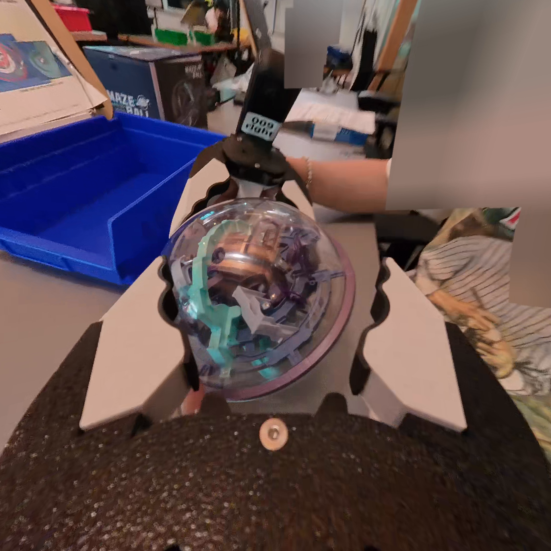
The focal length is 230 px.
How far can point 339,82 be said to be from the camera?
9.037 ft

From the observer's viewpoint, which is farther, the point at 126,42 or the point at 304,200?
the point at 126,42

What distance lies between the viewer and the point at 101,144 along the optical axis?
0.394 m

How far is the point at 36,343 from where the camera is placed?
0.226m

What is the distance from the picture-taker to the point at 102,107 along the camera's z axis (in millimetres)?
411

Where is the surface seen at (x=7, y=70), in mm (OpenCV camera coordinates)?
(-351, -269, 303)

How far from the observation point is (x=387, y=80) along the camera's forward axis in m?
3.403

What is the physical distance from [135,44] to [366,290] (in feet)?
12.409

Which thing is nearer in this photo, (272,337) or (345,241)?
(272,337)

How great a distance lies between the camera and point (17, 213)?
0.996 ft

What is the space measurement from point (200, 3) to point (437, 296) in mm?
4200

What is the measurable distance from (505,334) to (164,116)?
68.6cm

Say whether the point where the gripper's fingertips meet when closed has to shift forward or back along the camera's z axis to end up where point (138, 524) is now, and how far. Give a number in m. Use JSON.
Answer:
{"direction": "back", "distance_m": 0.114}

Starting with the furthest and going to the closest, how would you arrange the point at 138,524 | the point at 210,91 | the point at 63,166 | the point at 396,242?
the point at 210,91 > the point at 396,242 > the point at 63,166 > the point at 138,524

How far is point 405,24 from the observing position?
2.737m

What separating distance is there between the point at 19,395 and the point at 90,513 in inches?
9.82

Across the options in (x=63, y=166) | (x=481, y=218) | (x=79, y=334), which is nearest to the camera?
(x=79, y=334)

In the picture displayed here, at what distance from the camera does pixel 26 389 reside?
0.200m

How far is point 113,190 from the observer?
419 mm

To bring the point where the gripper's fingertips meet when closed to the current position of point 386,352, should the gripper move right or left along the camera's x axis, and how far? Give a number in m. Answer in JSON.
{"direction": "right", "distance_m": 0.035}

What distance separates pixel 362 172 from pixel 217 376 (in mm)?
400

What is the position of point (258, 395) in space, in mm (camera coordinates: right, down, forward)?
(-10, 69, 133)

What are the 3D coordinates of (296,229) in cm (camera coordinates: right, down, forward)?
(1.5, -3.3, 16.4)

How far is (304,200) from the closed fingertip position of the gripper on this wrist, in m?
0.131

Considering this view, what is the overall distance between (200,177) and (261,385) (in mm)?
189

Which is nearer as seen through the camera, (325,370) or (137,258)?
(325,370)

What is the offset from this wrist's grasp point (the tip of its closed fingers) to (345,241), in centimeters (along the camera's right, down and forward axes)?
(12.3, -4.6, 25.4)
